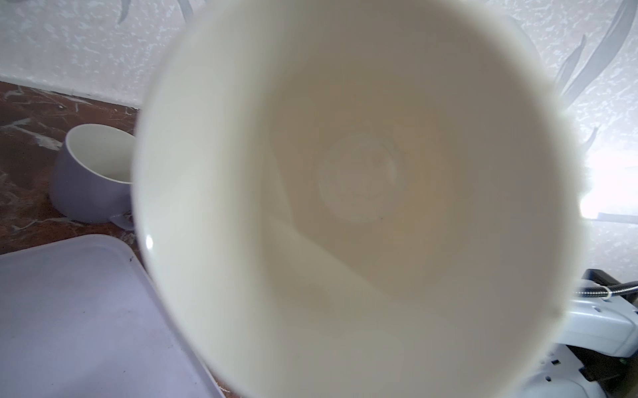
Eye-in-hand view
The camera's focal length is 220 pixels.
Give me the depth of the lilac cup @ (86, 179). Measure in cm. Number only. 24.0
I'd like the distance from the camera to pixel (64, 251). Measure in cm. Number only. 24.6
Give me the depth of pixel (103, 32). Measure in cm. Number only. 37.1
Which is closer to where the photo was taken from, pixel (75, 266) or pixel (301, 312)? pixel (301, 312)
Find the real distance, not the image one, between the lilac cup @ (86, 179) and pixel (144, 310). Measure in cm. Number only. 15.4
